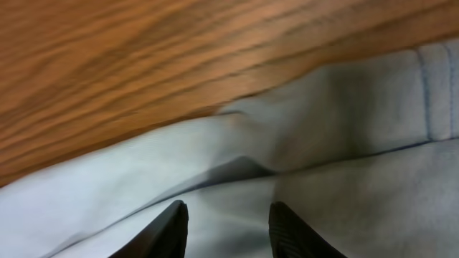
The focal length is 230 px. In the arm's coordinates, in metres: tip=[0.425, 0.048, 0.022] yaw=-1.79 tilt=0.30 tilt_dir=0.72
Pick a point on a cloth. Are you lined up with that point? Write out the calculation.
Cloth: at (337, 145)
Going straight down, the gripper lands at: (240, 181)
Gap right in the image ≈ 0.044 m
Gap up in the image ≈ 0.023 m
Image right, in the arm's axes = (cos(yaw), sin(yaw)) = (cos(-1.79), sin(-1.79)) = (-0.217, -0.976)
Image up, in the arm's axes = (-sin(yaw), cos(yaw)) = (0.976, -0.217)
Move = gap right · image right + gap up · image up = 0.044 · (-0.217, -0.976) + 0.023 · (0.976, -0.217) = (0.013, -0.048) m
Goal = tip + move = (0.425, 0.048) + (0.013, -0.048) = (0.438, 0.000) m
Length of the move = √(0.013² + (-0.048)²) = 0.050 m
Lined up (within 0.02 m)? 0.050 ≥ 0.02, so no
